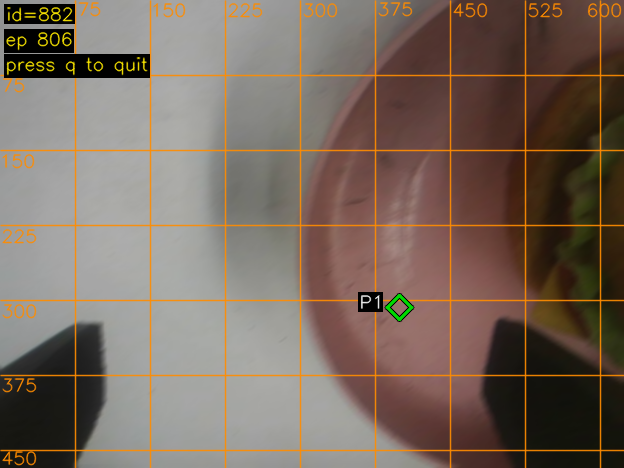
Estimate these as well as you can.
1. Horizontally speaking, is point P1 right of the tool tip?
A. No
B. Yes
B.
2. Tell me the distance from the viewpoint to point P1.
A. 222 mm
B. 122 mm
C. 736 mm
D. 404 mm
A.
